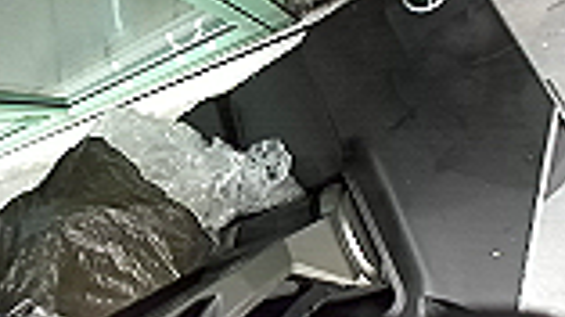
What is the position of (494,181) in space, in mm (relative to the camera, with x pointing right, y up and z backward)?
(243, -27, -372)

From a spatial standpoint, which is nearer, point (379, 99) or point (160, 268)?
point (160, 268)

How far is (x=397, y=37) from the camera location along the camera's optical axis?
0.417 m

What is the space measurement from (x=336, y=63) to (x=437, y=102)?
14.4 cm

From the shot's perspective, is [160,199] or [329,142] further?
[329,142]

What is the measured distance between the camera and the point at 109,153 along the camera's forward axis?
392 mm

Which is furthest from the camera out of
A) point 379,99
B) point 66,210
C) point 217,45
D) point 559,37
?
point 217,45

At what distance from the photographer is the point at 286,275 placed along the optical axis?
0.972 feet

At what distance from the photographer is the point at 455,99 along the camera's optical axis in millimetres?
389

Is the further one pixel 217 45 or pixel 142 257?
pixel 217 45

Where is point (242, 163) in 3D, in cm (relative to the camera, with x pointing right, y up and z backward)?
(-5.4, -0.7, -44.4)

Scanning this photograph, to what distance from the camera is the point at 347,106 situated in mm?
449

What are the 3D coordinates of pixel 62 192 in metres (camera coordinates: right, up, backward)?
(-0.254, -0.040, -0.371)

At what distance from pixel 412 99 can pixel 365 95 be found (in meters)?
0.060

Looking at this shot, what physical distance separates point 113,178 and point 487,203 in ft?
1.429

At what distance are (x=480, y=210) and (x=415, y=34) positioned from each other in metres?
0.228

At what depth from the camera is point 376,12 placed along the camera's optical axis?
427 millimetres

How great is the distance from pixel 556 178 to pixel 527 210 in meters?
0.059

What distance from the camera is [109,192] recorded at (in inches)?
14.58

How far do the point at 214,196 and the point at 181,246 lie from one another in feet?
0.252

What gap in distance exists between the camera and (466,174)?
15.17 inches

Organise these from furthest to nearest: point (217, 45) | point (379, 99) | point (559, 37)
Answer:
point (217, 45) > point (559, 37) > point (379, 99)

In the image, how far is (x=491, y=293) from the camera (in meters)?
0.373
